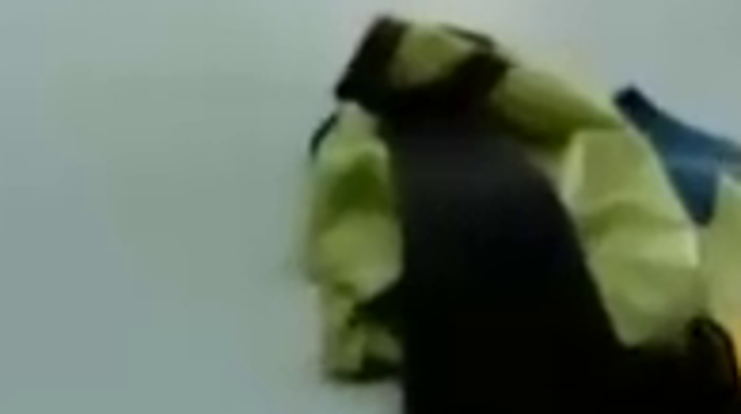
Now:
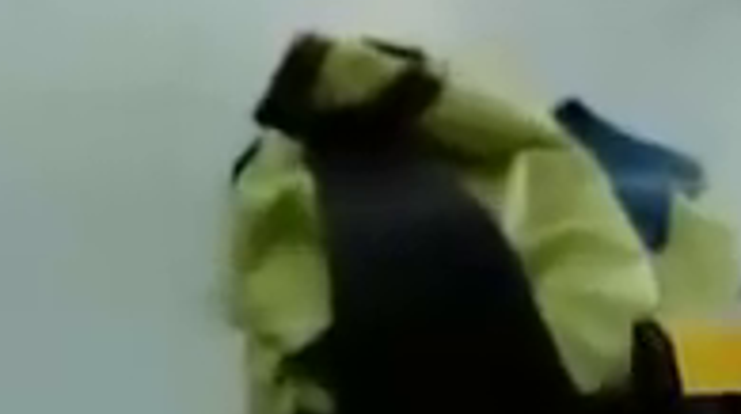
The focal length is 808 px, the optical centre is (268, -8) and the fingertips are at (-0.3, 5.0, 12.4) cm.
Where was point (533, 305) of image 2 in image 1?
[586, 269]
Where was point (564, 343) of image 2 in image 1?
[612, 304]
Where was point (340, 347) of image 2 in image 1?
[409, 298]
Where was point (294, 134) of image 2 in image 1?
[371, 108]
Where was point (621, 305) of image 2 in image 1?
[665, 269]
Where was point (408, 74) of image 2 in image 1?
[477, 55]
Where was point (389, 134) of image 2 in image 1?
[459, 110]
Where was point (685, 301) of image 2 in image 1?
[726, 271]
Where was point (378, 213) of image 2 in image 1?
[447, 181]
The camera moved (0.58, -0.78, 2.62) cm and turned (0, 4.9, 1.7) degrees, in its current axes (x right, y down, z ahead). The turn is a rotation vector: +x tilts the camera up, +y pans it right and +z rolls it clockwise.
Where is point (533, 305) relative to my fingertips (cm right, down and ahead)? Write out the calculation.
In image 1: (586, 269)
Lens distortion: large, but it mostly cancels out here
Without the rotation = (586, 269) rotated by (0, -4.9, -1.7) degrees = (516, 253)
Parallax in y = 253 − 305 = -52 px
Pixels from centre = 253 − (-8) = 261 px
Depth = (focal length × move down − pixels from centre × move ahead) ÷ parallax = (808 × (-0.78) − 261 × 2.62) ÷ (-52) = (-630.24 − 683.82) ÷ (-52) = -1314.06 ÷ (-52) = 25.3 cm
Right of the camera ≈ 9.1 cm
Down from the camera ≈ 10.8 cm
From the fingertips = (right, down, depth) − fingertips = (9.1, 10.8, 25.3) − (-0.3, 5.0, 12.4) = (9.4, 5.8, 12.9) cm
Between the fingers? no
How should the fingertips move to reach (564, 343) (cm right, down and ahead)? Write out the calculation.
In image 1: (612, 304)
Lens distortion: large, but it mostly cancels out here
Without the rotation = (612, 304) rotated by (0, -4.9, -1.7) degrees = (542, 285)
Parallax in y = 285 − 343 = -58 px
Pixels from centre = 285 − (-8) = 293 px
Depth = (focal length × move down − pixels from centre × move ahead) ÷ parallax = (808 × (-0.78) − 293 × 2.62) ÷ (-58) = (-630.24 − 767.66) ÷ (-58) = -1397.9 ÷ (-58) = 24.1 cm
Right of the camera ≈ 10.0 cm
Down from the camera ≈ 11.9 cm
From the fingertips = (right, down, depth) − fingertips = (10.0, 11.9, 24.1) − (-0.3, 5.0, 12.4) = (10.3, 6.9, 11.7) cm
Between the fingers? no
